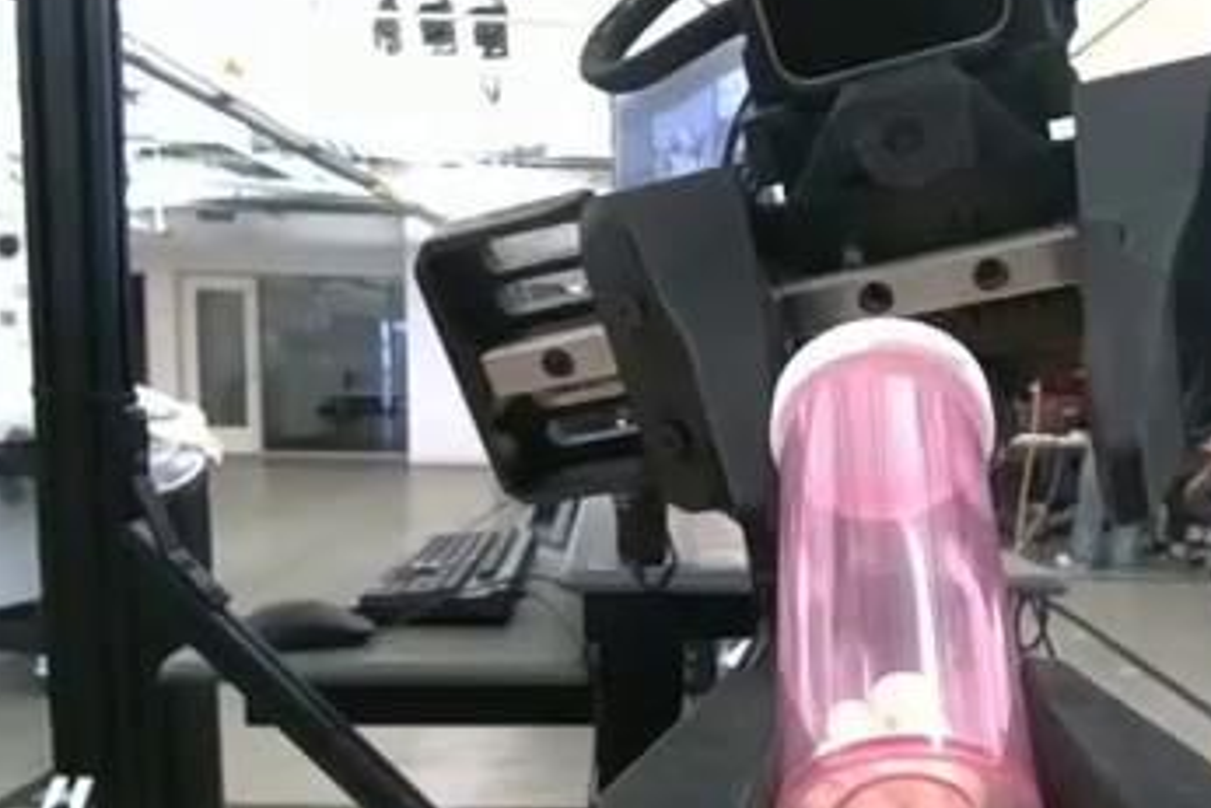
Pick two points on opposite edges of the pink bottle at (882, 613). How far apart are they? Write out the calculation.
Real size: about 2.1 cm
Endpoints: (780, 614), (1007, 612)
Size in the image = sqrt((1007 - 780)^2 + (614 - 612)^2) = 227 px
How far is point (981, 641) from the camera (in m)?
0.100
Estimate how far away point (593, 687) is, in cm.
99.9
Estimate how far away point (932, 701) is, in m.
0.094
